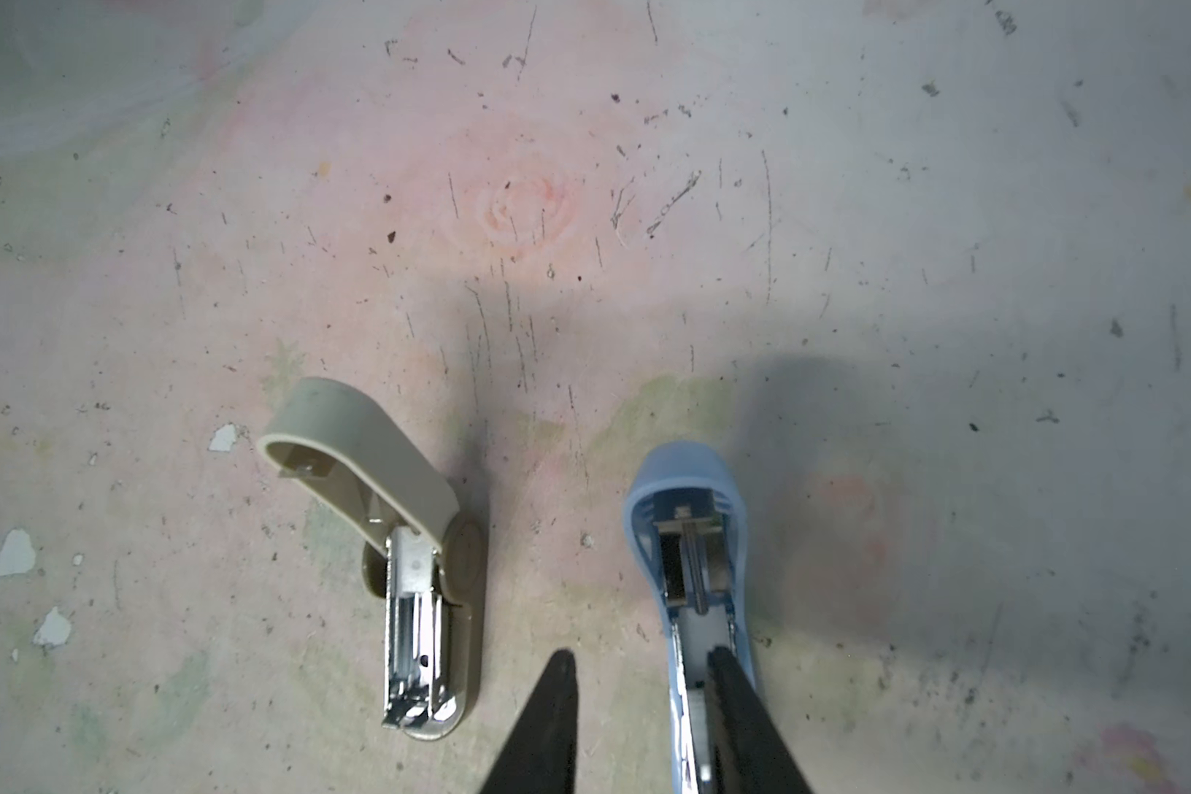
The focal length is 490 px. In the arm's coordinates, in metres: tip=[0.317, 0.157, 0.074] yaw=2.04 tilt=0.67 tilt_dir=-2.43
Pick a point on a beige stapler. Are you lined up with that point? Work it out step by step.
Beige stapler: pixel (408, 549)
Going straight down, the gripper lands at: (664, 606)
Error right in the picture ~ -0.076 m
Error up in the picture ~ 0.015 m
Picture right, in the arm's axes = (cos(yaw), sin(yaw)) = (cos(2.04), sin(2.04)) = (-0.452, 0.892)
Picture up, in the arm's axes = (-sin(yaw), cos(yaw)) = (-0.892, -0.452)
Move = error right * picture right + error up * picture up = -0.076 * (-0.452, 0.892) + 0.015 * (-0.892, -0.452) = (0.021, -0.075) m
New position = tip + move = (0.317, 0.157) + (0.021, -0.075) = (0.338, 0.082) m
Length of the move = sqrt(0.021**2 + (-0.075)**2) = 0.078 m
Lined up (within 0.02 m)? 0.078 >= 0.02, so no
